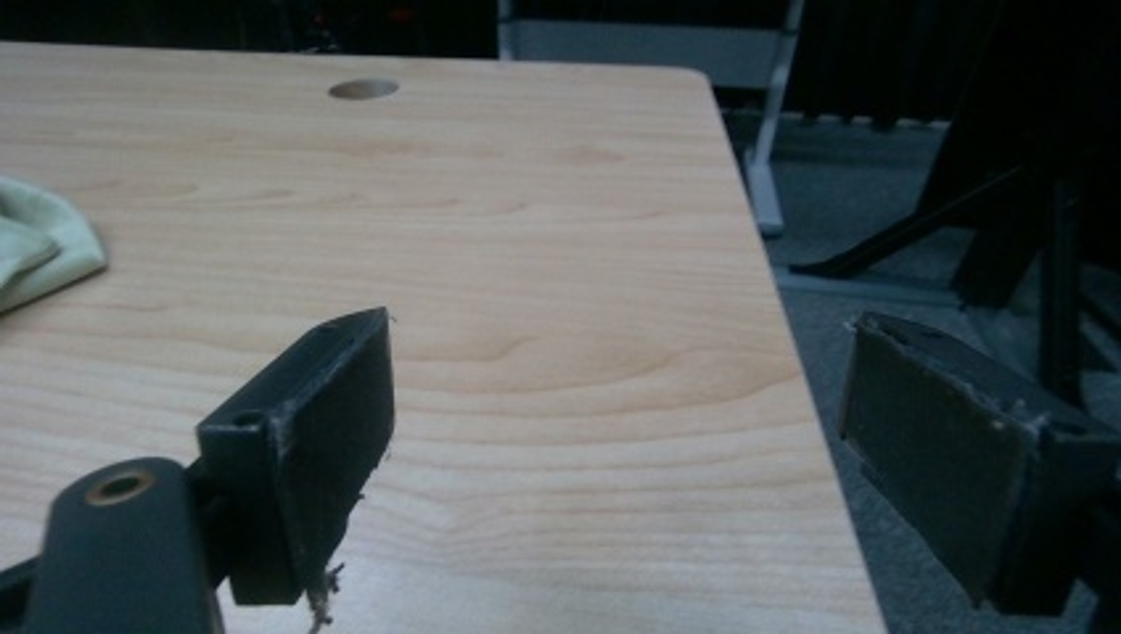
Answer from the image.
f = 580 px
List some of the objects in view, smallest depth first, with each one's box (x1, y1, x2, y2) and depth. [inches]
1. pale green cloth: [0, 177, 106, 312], 8.4 in
2. black metal stand: [791, 0, 1121, 404], 42.8 in
3. white metal stand: [497, 0, 804, 235], 54.8 in

